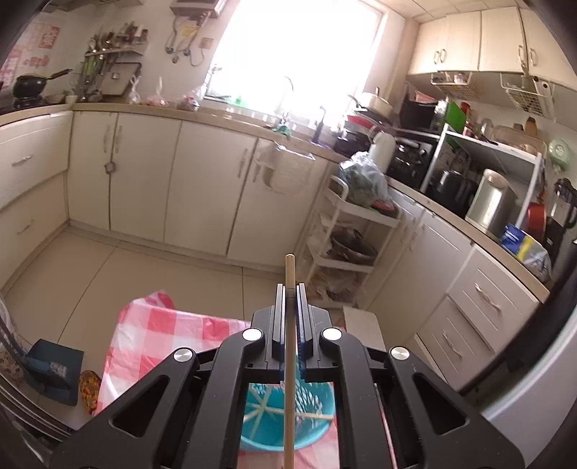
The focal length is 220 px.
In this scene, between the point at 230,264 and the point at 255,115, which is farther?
the point at 255,115

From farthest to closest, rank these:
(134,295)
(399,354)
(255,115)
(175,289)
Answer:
(255,115) → (175,289) → (134,295) → (399,354)

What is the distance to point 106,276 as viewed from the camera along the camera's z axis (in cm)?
81.4

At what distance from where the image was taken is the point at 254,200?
1076 mm

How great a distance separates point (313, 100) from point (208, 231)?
118.4cm

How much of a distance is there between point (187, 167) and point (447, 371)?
1.398 m

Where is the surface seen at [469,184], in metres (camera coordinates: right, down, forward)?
(0.940, -0.256, 0.835)

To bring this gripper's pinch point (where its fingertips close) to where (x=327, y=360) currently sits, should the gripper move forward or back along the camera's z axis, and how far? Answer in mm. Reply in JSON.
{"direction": "back", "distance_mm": 59}

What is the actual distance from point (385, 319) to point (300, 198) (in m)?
0.744

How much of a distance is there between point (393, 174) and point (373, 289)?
732 millimetres

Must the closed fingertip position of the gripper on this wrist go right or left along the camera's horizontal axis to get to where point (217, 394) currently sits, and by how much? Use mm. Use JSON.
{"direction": "left", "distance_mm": 20}

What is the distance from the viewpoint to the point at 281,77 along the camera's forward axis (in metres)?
1.306

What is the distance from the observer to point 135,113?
0.754m

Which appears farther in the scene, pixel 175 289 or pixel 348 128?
pixel 348 128

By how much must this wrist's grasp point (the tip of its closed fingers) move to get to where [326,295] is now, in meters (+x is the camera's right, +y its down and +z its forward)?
(0.211, 0.287, 0.999)

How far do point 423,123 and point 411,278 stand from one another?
1.064 meters

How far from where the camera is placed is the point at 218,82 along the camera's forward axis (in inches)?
48.57

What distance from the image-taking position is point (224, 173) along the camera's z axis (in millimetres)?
991

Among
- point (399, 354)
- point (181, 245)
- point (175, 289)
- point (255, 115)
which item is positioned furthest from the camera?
point (255, 115)

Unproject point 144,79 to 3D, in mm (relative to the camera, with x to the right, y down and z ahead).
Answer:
(-993, -1078, 1013)

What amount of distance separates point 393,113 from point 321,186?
0.828 metres

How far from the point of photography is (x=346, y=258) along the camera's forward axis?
1.031 metres

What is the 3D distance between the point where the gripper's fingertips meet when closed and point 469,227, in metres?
0.832

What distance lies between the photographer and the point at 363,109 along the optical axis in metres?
1.225

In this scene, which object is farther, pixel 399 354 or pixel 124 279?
pixel 124 279

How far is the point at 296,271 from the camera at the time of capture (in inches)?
44.32

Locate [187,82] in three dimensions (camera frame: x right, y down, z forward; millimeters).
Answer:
(-667, -1017, 1120)
